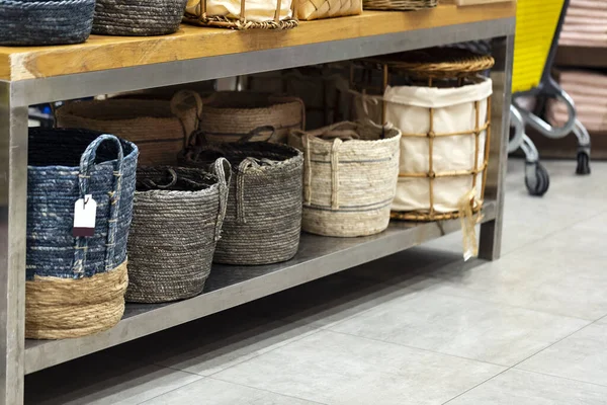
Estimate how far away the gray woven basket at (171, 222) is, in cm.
340.9
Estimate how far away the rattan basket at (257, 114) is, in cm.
434.3
